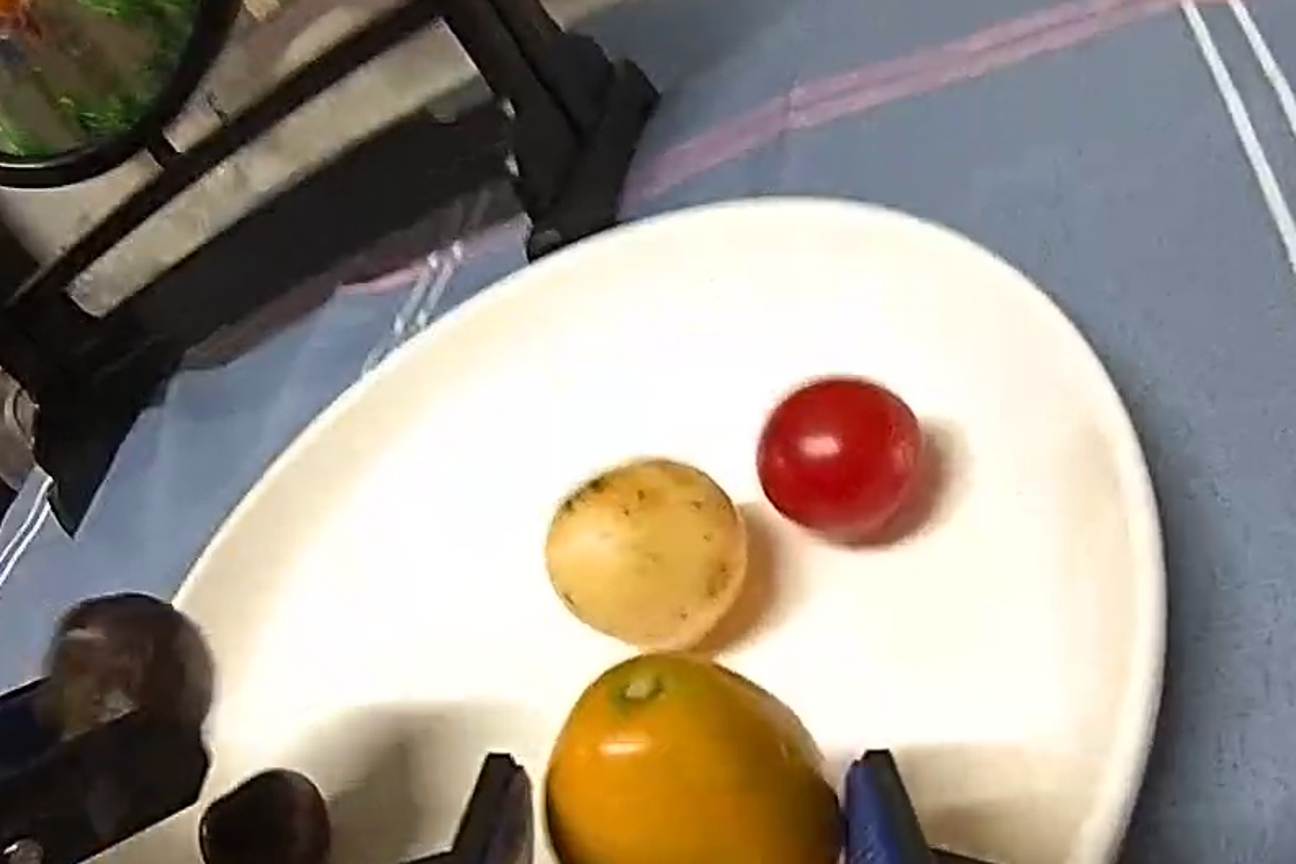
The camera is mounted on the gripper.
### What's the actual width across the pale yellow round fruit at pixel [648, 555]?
Probably around 3.7 cm.

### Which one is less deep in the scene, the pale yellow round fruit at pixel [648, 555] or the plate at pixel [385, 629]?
Pretty sure it's the pale yellow round fruit.

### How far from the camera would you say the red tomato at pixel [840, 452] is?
It's about 17.9 cm away.

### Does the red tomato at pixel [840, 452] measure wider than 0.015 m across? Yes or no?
Yes

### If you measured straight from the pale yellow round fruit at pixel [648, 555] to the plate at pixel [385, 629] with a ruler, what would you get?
Close to 10.6 cm.

